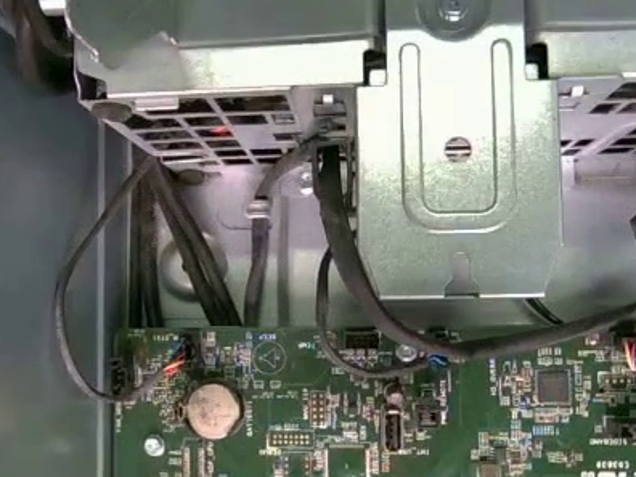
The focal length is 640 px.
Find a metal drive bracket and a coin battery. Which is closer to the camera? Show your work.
Metal drive bracket: pixel (453, 135), depth ≈ 15.2 cm
Coin battery: pixel (212, 407), depth ≈ 23.2 cm
Compare the depths: 15.2 < 23.2
Closer to the camera: metal drive bracket
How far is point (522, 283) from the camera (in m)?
0.150
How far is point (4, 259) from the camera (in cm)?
17.4
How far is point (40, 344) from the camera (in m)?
0.193
